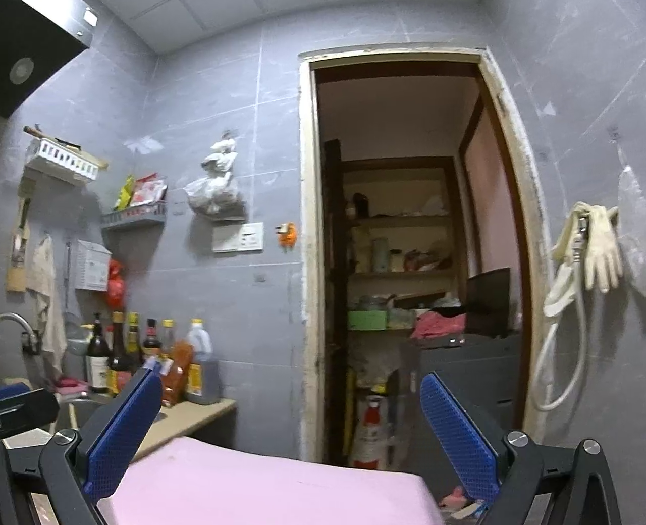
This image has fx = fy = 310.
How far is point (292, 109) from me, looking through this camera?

About 0.98 meters.

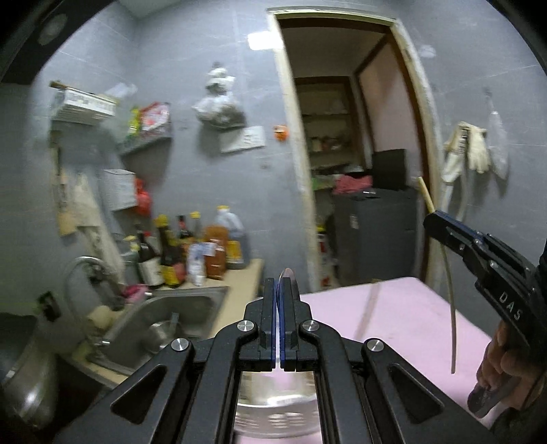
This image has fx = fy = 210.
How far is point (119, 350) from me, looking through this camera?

About 0.40 meters.

